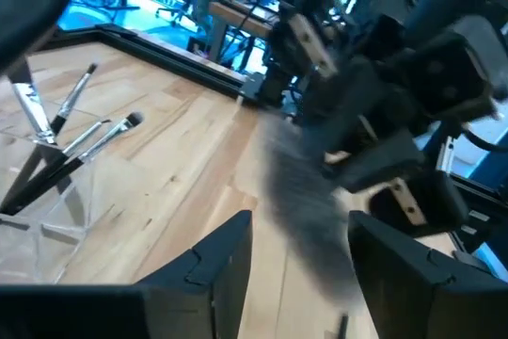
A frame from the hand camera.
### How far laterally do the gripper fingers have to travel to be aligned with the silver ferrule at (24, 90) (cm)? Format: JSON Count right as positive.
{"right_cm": -19.4}

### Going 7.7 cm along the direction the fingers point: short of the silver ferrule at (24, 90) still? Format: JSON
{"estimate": true}

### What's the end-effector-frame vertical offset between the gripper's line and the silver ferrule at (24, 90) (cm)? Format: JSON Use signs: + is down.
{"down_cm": -3.6}

